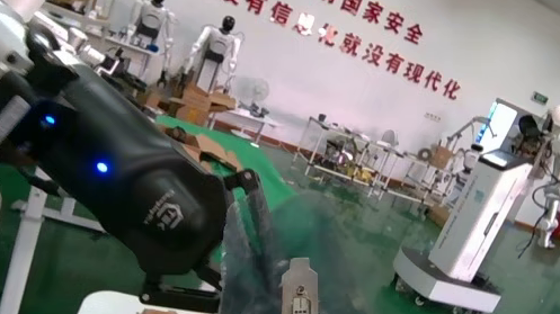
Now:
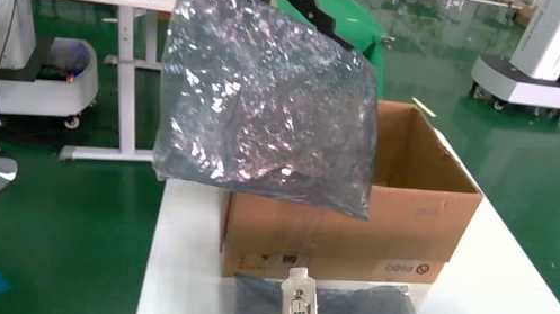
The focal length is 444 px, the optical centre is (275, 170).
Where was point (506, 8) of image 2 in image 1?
[419, 203]
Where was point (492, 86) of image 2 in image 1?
[414, 281]
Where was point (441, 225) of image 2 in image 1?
out of view
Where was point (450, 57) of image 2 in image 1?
[372, 245]
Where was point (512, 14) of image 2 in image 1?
[423, 209]
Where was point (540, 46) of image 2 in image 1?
[455, 248]
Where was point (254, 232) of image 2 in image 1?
out of view
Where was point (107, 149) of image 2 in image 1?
out of view
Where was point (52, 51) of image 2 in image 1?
out of view
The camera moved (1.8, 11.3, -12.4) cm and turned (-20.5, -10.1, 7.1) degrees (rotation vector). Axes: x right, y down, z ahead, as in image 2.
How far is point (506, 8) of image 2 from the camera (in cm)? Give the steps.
In image 1: (419, 203)
Lens distortion: small
With the camera's turn undone = (419, 203) rotated by (20.5, 10.1, -7.1) degrees = (515, 10)
Parallax in x = 515 - 506 = 9 px, too small to triangulate
Depth by eye ≈ 606.8 cm
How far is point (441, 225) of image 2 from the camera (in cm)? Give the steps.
In image 1: out of view, so can't triangulate
Depth by eye ≈ 56.2 cm
